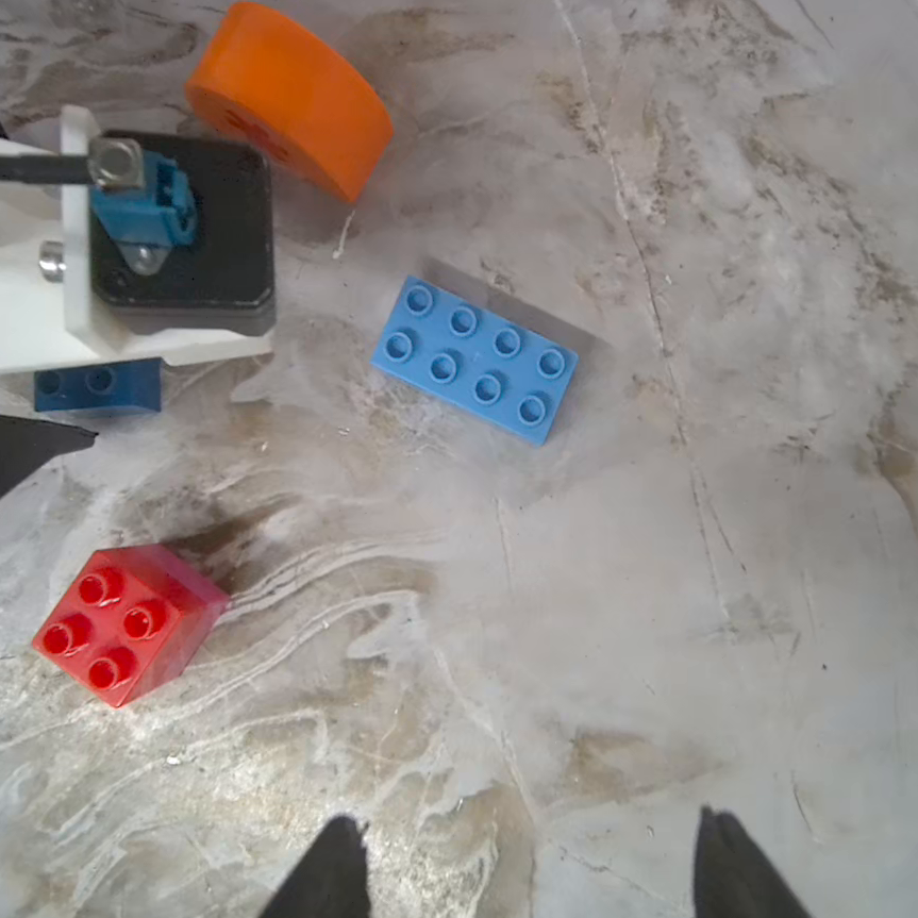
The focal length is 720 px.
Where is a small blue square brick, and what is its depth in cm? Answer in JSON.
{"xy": [470, 357], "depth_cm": 24.1}
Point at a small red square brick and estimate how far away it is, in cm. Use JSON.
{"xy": [122, 632], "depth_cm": 20.7}
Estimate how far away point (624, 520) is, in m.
0.258
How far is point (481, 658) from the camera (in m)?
0.252
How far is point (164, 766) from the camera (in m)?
0.244
